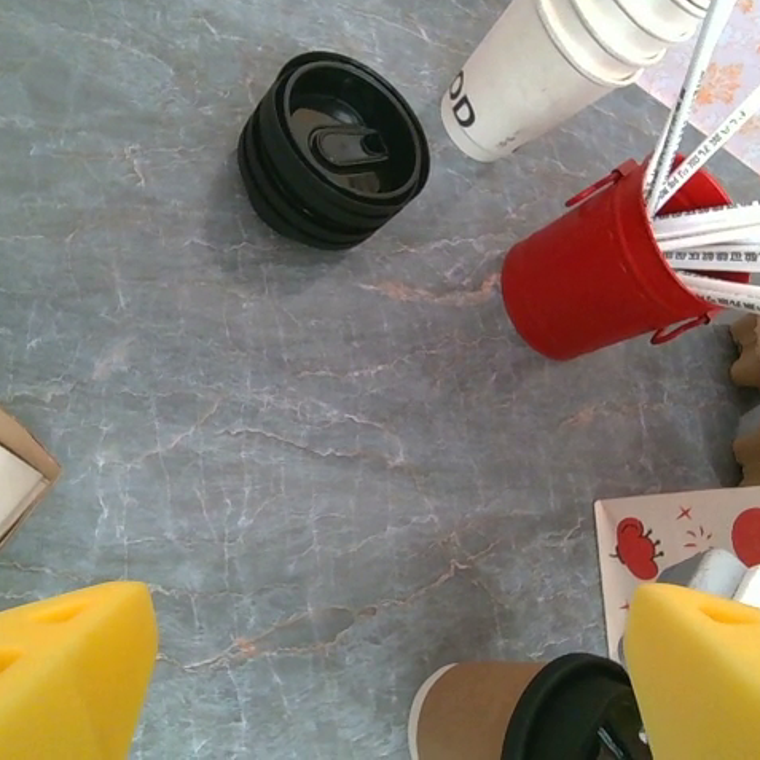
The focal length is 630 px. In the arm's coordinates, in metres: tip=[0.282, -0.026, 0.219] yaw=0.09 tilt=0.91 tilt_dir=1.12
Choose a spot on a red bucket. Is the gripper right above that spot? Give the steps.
Red bucket: pixel (596, 274)
Spot straight below the gripper: (125, 584)
Offset right in the picture: about 0.225 m
Offset up in the picture: about 0.165 m
Picture right, in the arm's axes = (cos(yaw), sin(yaw)) = (cos(0.09), sin(0.09)) = (0.996, 0.090)
Picture up, in the arm's axes = (-sin(yaw), cos(yaw)) = (-0.090, 0.996)
Move = offset right * picture right + offset up * picture up = 0.225 * (0.996, 0.090) + 0.165 * (-0.090, 0.996) = (0.209, 0.185) m
Goal = tip + move = (0.282, -0.026) + (0.209, 0.185) = (0.491, 0.159) m
Length of the move = sqrt(0.209^2 + 0.185^2) = 0.279 m
Lined up (within 0.02 m)? 0.279 >= 0.02, so no
